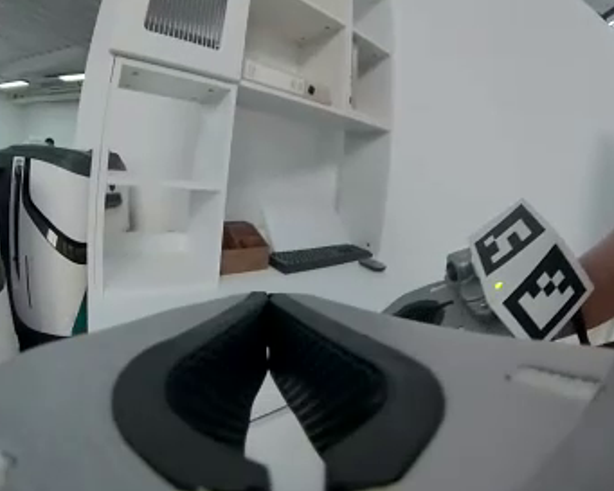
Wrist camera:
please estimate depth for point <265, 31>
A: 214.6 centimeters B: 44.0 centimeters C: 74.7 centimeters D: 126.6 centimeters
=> C
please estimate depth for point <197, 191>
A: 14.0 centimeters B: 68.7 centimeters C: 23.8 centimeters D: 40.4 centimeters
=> B
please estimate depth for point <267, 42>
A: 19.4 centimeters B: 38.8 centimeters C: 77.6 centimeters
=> C
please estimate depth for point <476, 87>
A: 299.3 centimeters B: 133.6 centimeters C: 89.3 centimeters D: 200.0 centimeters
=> C
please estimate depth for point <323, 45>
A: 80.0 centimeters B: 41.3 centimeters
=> A
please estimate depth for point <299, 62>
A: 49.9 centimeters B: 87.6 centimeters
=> B
